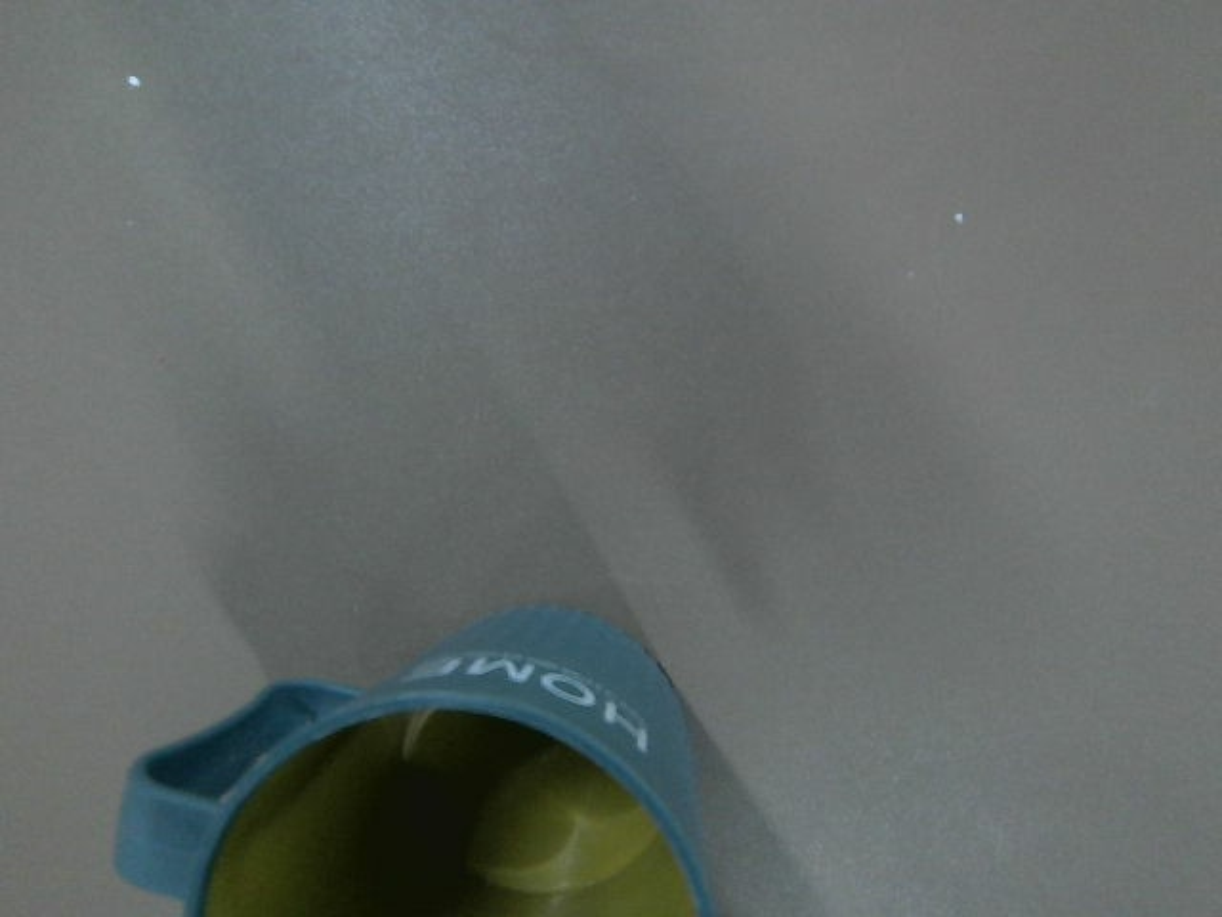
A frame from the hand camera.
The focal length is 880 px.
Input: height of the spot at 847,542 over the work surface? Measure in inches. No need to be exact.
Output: Around 0 inches
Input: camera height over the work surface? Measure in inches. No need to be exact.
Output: Around 9 inches
